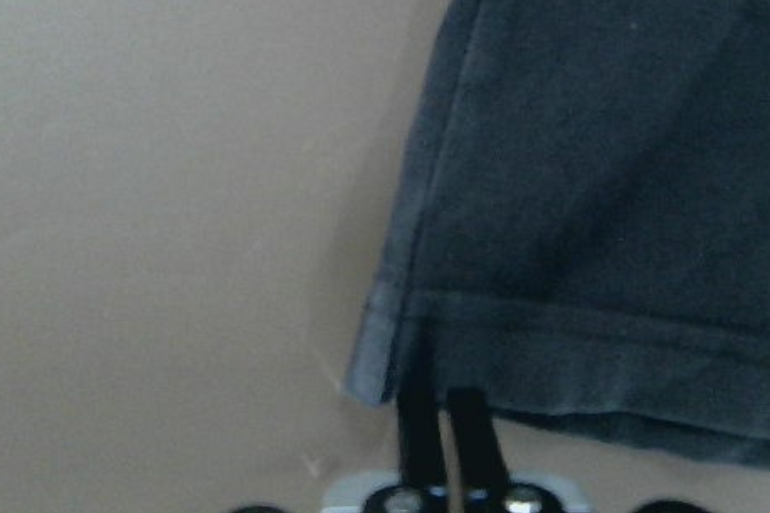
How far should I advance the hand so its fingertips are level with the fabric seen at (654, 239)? For the fingertips to be even with the fabric seen at (654, 239), the arm must advance 0.8 cm.
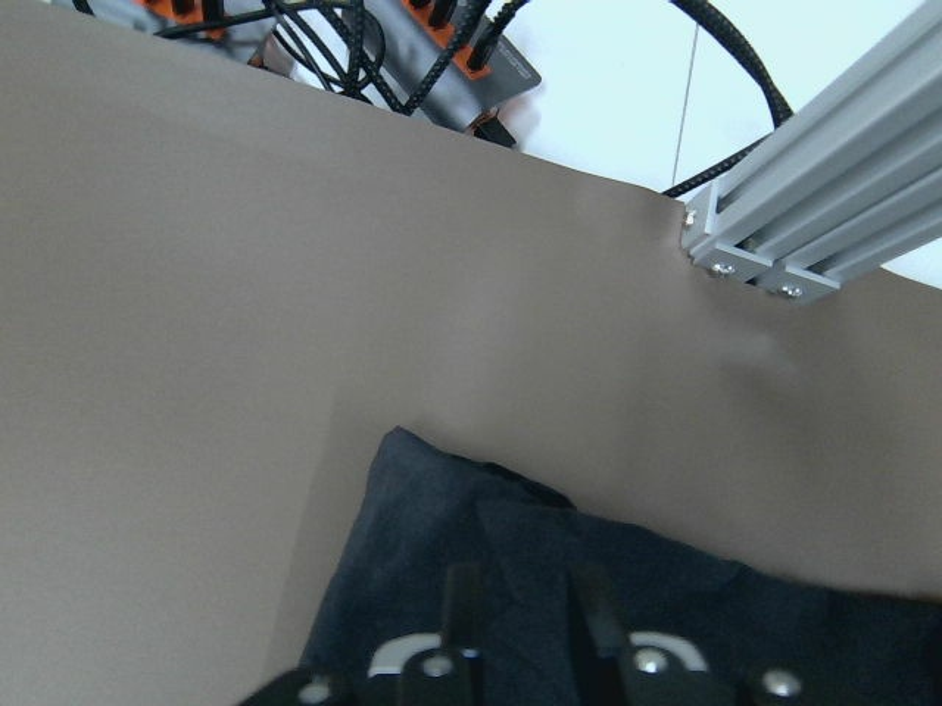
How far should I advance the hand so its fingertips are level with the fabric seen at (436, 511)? For the fingertips to be even with the fabric seen at (436, 511), the arm must advance 7.9 cm.
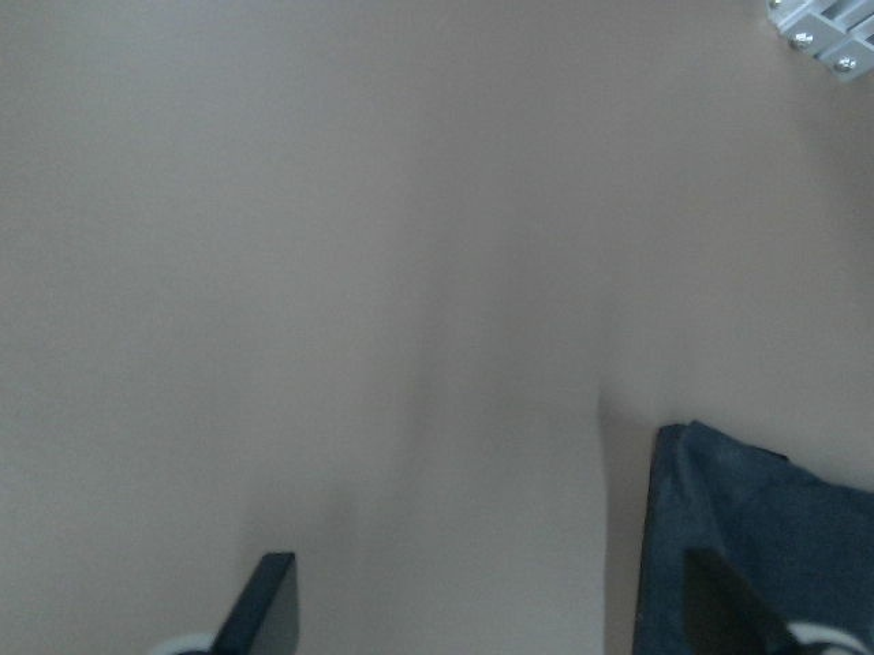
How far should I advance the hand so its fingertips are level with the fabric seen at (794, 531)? For the fingertips to be even with the fabric seen at (794, 531), the arm must advance 9.2 cm.
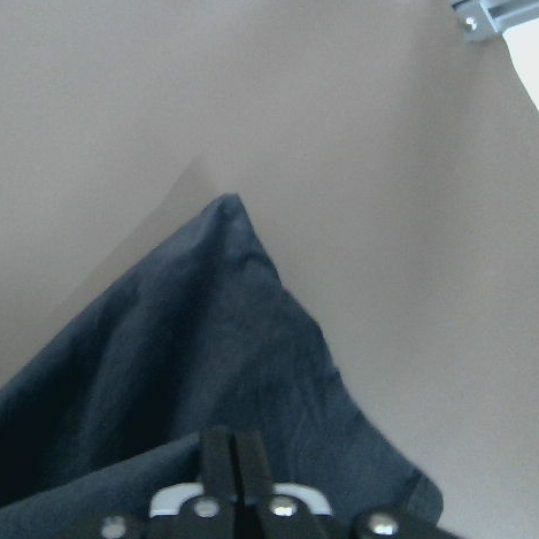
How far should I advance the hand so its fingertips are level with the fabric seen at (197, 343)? For the fingertips to be even with the fabric seen at (197, 343), the arm must advance 11.9 cm.
